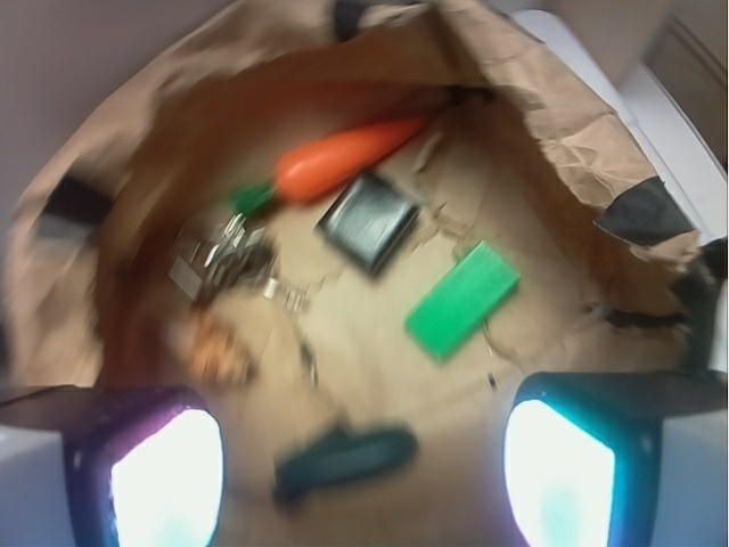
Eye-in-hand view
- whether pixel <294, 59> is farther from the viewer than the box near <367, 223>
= no
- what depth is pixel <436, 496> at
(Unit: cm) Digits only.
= 19.4
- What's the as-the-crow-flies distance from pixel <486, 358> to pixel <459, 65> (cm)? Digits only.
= 14.8
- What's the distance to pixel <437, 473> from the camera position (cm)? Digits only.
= 19.7
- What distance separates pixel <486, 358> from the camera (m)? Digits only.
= 0.205
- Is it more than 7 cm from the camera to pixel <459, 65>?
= yes
